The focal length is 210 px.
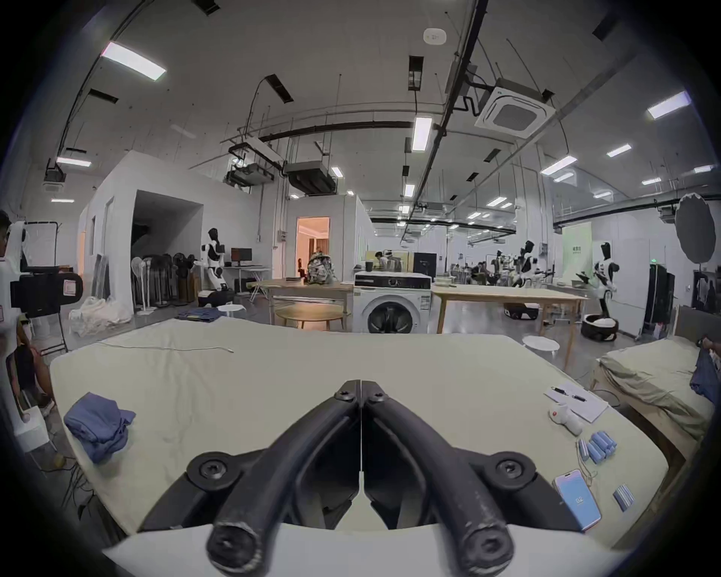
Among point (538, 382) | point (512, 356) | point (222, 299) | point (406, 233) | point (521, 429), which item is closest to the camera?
point (521, 429)

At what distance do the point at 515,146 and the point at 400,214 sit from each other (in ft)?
17.586

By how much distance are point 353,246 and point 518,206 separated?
5599 millimetres

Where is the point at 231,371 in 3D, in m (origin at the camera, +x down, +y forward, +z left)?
(0.280, 0.602, 0.437)

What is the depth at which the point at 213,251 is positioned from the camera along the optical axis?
3.350 meters

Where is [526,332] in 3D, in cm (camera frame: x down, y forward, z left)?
(74.0, 286.2, -280.7)

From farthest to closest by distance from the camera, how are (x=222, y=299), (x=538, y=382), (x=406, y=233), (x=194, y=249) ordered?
(x=406, y=233), (x=194, y=249), (x=222, y=299), (x=538, y=382)

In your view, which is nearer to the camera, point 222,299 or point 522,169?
point 222,299

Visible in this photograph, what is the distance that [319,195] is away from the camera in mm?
6499

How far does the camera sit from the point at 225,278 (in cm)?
505.8

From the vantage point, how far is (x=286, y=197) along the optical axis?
639.3 cm

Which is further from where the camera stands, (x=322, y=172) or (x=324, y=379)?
(x=322, y=172)

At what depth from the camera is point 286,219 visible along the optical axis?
6.637m

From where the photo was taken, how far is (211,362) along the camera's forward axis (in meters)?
0.631

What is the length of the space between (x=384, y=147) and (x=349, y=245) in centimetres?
400.0

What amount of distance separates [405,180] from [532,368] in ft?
29.511

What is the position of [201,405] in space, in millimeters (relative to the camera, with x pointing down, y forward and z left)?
(308, 406, 419)

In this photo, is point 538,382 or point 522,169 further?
point 522,169

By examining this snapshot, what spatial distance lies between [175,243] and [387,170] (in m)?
8.140

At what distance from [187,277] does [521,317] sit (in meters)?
7.152

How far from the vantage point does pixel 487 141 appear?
5169 millimetres

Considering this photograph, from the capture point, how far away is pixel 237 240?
5433 mm

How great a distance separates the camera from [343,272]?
21.818 ft
